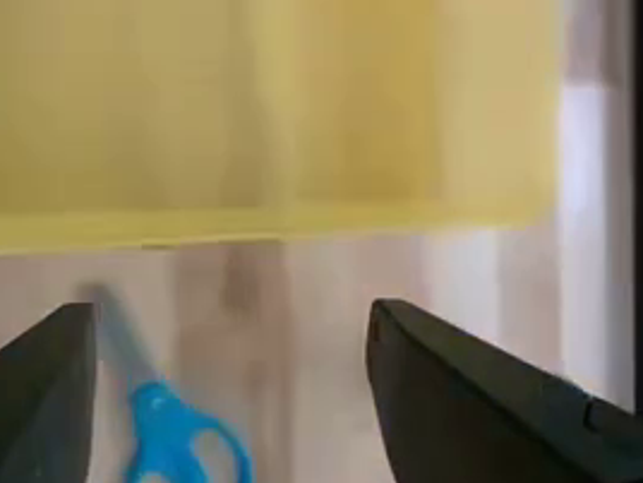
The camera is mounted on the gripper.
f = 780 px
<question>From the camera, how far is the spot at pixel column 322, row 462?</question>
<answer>The range from the camera to the spot at pixel column 322, row 462 is 37.4 cm.</answer>
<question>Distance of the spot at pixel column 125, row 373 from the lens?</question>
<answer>From the lens, the spot at pixel column 125, row 373 is about 32.0 cm away.</answer>
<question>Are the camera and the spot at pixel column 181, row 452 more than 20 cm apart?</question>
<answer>Yes</answer>
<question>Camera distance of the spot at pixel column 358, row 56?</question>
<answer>The photo places the spot at pixel column 358, row 56 at a depth of 37.0 cm.</answer>
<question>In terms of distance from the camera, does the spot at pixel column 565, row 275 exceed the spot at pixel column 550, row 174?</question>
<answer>Yes</answer>
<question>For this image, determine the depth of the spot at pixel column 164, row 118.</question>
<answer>The distance between the lens and the spot at pixel column 164, row 118 is 32.2 cm.</answer>
